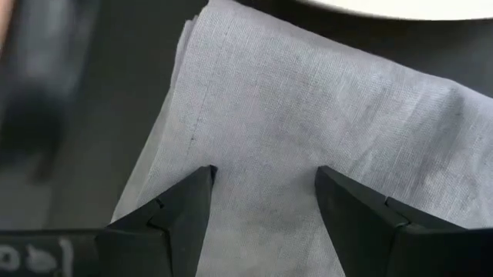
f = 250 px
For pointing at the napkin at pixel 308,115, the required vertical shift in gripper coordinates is up.
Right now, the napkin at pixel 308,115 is 3 cm from the gripper tips.
